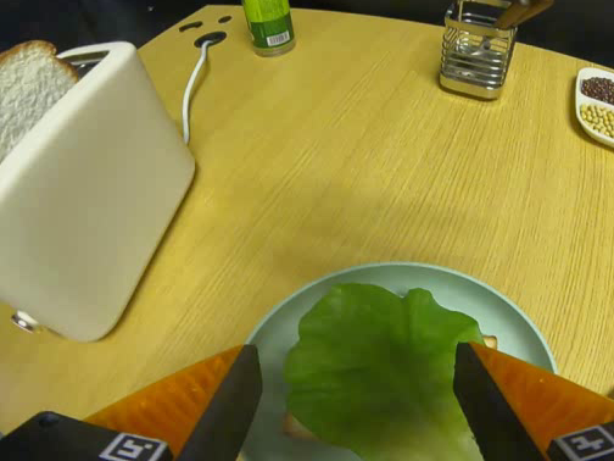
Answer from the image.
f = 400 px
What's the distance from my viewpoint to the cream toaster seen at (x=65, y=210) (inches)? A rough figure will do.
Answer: 9 inches
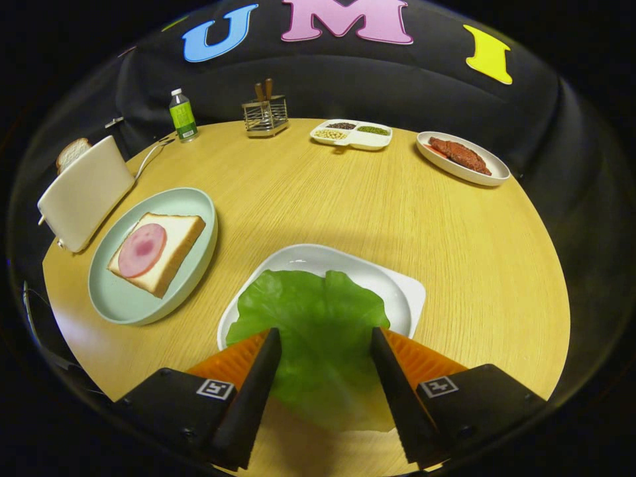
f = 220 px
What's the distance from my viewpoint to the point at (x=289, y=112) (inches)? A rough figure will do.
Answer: 22 inches
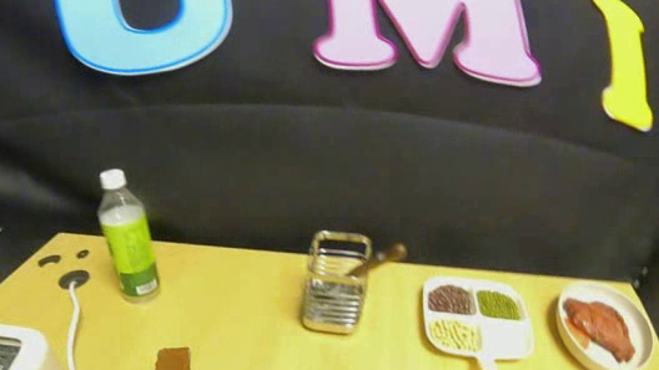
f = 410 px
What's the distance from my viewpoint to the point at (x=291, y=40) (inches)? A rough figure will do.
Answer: 23 inches
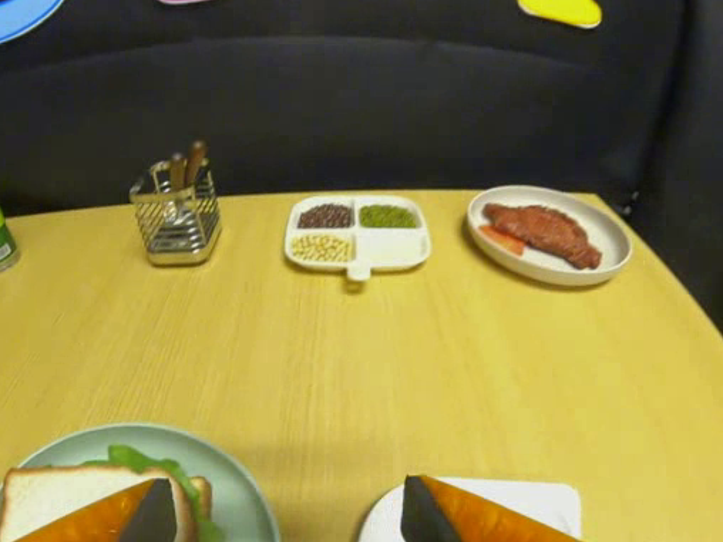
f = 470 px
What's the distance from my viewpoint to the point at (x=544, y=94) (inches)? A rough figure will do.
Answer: 25 inches
